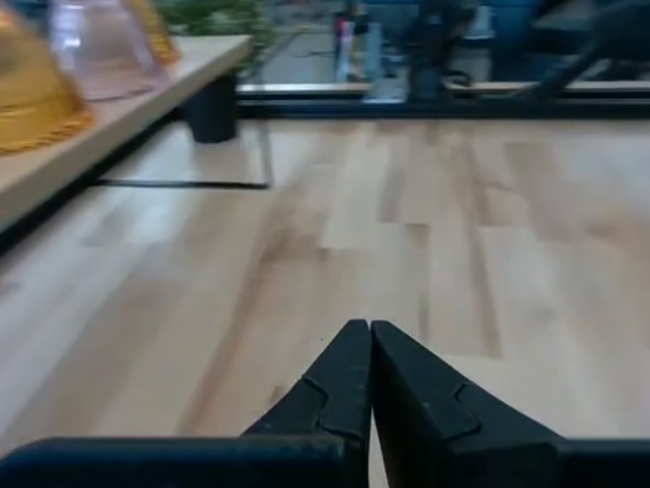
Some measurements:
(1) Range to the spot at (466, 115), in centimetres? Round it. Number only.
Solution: 64
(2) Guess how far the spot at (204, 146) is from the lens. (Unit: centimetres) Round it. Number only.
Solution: 60
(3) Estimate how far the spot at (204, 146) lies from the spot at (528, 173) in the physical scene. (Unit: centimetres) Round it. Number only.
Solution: 38
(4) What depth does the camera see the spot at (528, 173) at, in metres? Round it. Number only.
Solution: 0.49
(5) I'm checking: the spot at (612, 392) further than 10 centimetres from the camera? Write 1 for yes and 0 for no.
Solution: 1
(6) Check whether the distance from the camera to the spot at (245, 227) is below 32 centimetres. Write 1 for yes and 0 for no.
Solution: 0
